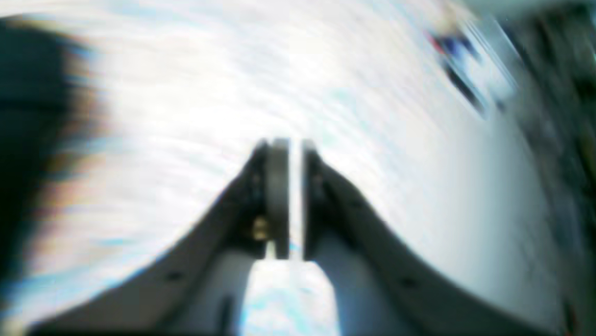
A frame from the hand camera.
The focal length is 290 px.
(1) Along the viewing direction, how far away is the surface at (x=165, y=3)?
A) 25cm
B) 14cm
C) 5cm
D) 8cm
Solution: A
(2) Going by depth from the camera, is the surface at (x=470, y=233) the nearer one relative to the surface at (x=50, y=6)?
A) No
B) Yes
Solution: A
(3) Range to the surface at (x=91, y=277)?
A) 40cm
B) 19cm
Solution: B
